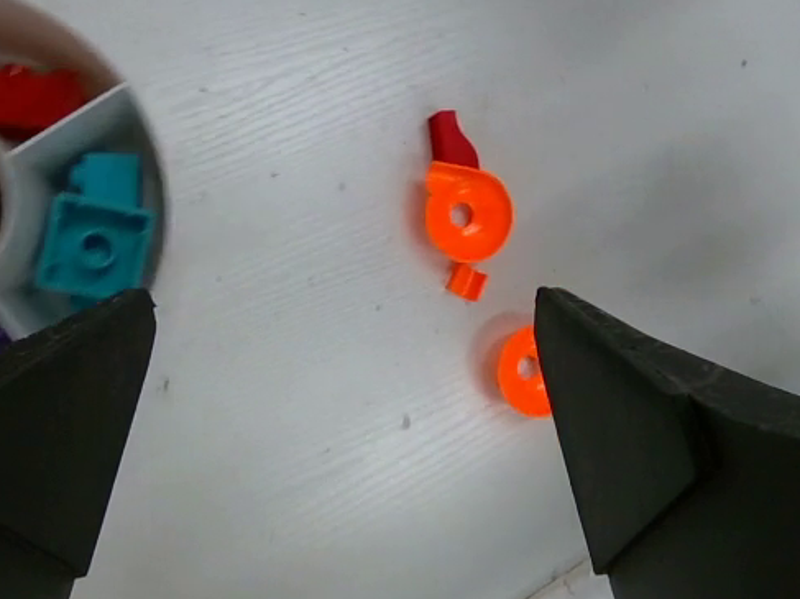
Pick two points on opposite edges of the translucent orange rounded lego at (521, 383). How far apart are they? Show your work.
True span ≈ 4.1 cm
Edge pixels: (511, 337), (529, 415)
Span in pixels = √((529 − 511)² + (415 − 337)²) = 80 px
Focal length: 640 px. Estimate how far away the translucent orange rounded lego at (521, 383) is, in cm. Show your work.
Distance = focal length × true span / span in pixels = 640 × 4.1 / 80 = 32.8 cm
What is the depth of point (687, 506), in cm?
8.0
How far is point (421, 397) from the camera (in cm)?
32.8
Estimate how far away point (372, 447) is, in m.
0.319
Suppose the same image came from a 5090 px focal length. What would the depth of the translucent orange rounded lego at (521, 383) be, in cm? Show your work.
Distance = focal length × true span / span in pixels = 5090 × 4.1 / 80 = 260.9 cm
